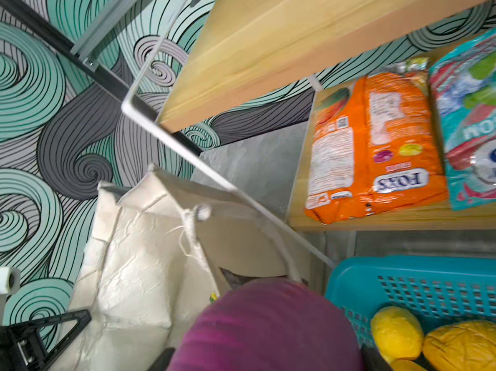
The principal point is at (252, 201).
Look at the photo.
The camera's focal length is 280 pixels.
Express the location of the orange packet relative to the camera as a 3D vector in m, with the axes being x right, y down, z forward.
(0.100, -0.030, 0.256)

